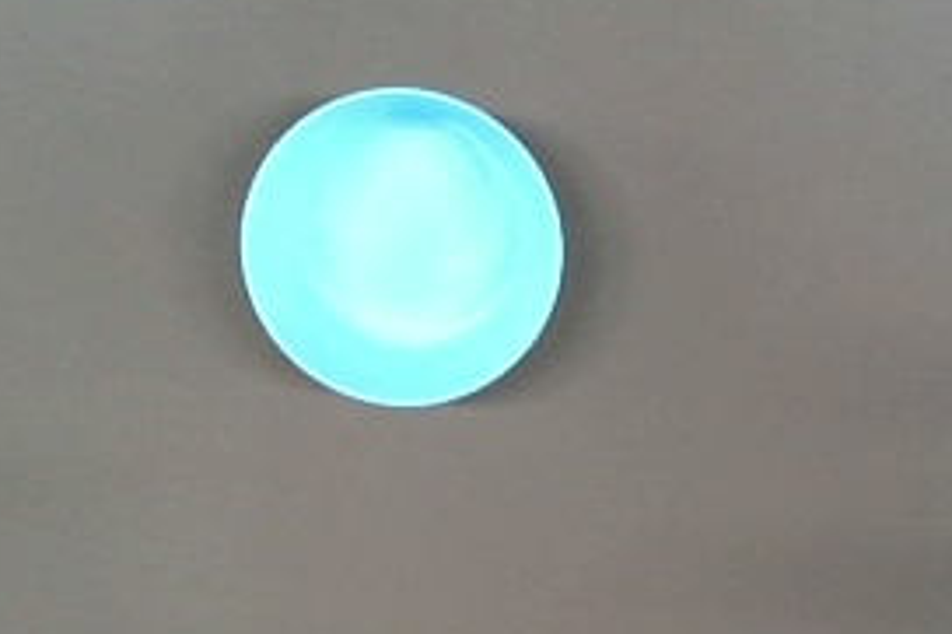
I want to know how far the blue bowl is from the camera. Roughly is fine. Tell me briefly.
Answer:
Maybe 21 inches.
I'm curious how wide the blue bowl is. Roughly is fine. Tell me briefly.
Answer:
5 inches, roughly.
